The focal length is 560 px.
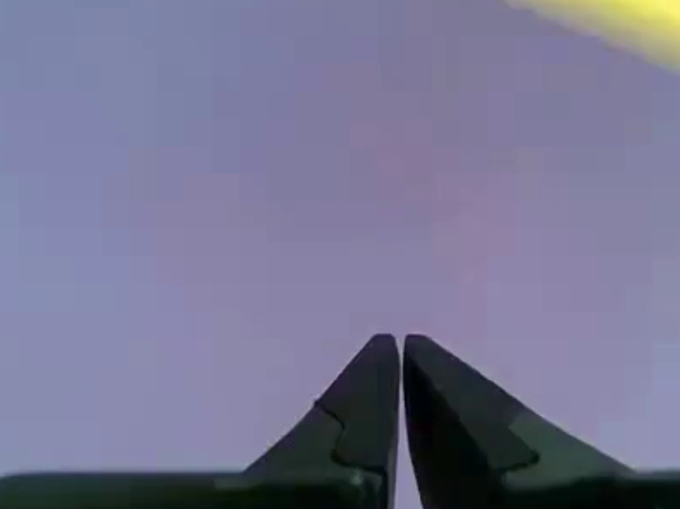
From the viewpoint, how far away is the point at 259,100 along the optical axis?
0.502ft

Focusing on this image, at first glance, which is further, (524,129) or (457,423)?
(524,129)

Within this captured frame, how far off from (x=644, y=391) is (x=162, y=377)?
156mm

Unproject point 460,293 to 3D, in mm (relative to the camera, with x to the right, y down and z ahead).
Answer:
(37, 12, 169)

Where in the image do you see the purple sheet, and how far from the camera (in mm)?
[229, 177], 157 mm

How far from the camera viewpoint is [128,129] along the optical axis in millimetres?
152

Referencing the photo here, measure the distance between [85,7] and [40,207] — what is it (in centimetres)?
5.4

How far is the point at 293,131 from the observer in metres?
0.155

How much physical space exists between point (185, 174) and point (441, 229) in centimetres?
7.5

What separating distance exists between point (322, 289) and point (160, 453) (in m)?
0.073

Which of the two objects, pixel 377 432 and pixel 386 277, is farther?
pixel 386 277

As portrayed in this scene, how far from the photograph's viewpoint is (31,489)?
0.034 m

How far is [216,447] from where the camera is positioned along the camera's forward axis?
6.85 inches

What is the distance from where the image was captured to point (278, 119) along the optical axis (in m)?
0.154

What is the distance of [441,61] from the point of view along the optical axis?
154mm

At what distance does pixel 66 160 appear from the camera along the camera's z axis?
6.02 inches

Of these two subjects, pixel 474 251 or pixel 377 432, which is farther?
pixel 474 251

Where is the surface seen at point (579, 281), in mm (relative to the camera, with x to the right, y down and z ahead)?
(75, 8, 172)
